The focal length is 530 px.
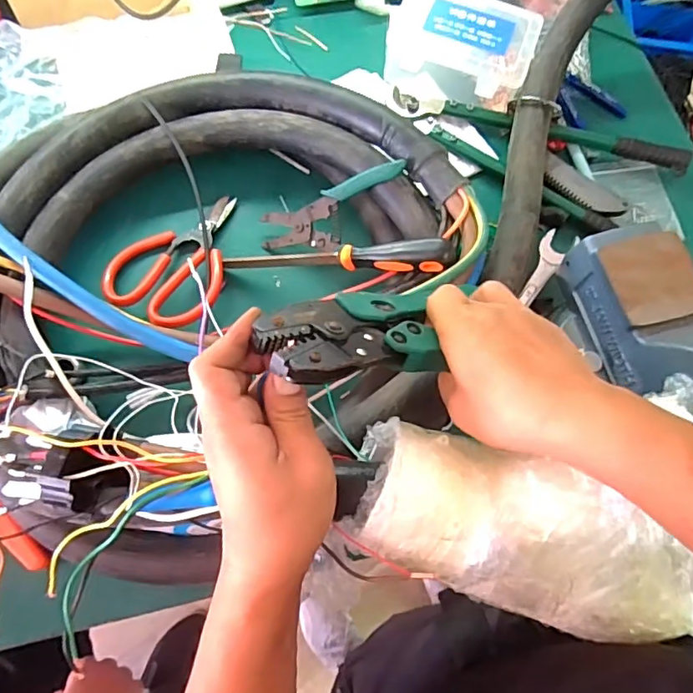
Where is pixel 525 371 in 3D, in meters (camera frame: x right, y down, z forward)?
(0.095, 0.014, 0.282)

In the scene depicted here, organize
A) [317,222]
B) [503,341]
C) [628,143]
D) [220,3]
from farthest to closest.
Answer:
[220,3], [628,143], [317,222], [503,341]

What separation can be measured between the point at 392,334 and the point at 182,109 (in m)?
0.424

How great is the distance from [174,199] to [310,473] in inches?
17.47

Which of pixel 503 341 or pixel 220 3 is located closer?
pixel 503 341

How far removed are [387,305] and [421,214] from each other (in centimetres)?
21.8

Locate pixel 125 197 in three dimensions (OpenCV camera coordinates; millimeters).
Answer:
(-239, -161, 577)

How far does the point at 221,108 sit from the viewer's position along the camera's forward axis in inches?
23.24

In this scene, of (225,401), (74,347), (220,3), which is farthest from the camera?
(220,3)

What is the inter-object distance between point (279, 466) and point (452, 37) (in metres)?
0.580

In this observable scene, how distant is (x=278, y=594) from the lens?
26.9cm

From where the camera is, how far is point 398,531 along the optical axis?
0.301 m

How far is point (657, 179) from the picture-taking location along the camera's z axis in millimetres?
633

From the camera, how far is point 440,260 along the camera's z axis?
1.566ft

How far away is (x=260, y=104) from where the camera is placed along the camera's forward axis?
576mm

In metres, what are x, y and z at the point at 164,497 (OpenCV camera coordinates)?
(-0.119, 0.098, 0.347)

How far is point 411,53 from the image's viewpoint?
24.50 inches

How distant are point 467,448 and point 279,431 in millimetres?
121

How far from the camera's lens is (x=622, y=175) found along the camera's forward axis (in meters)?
0.636

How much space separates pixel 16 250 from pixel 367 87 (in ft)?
1.437

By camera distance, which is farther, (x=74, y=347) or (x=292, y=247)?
(x=292, y=247)

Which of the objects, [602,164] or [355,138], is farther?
[602,164]

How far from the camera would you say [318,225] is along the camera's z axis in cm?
56.3
